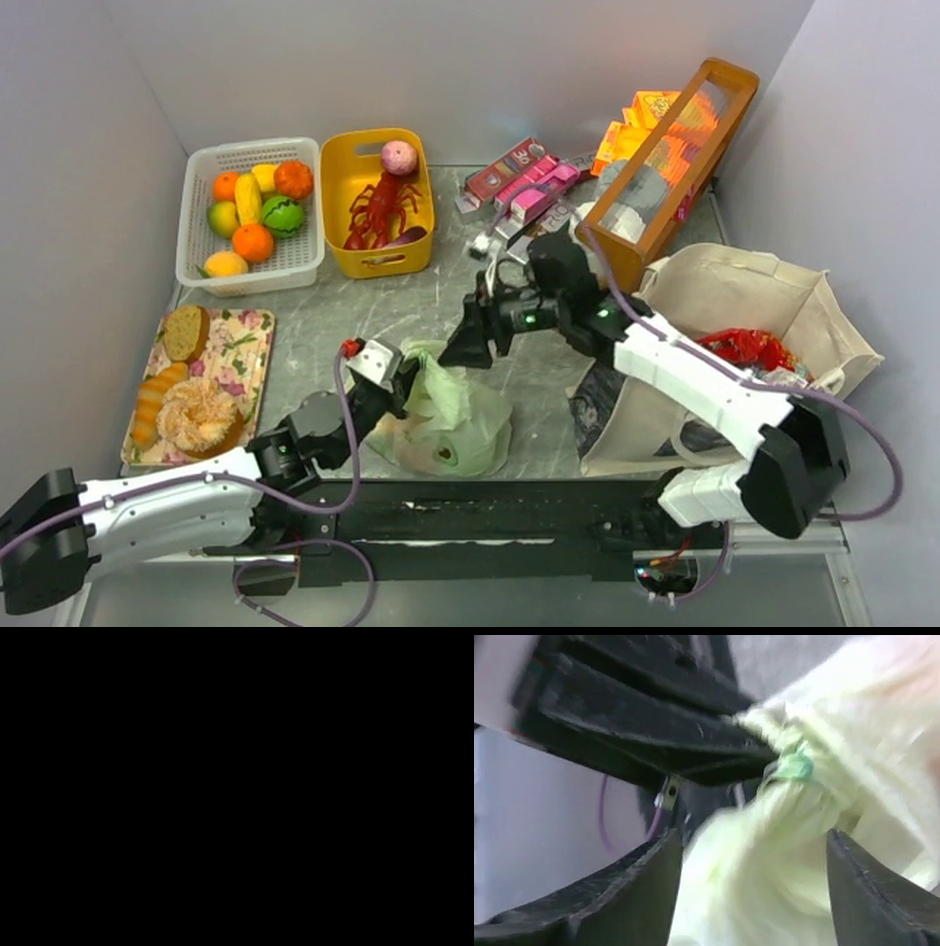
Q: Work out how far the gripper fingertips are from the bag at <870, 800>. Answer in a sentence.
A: Measured at the fingertips, my distance to the bag at <870, 800> is 5.9 centimeters.
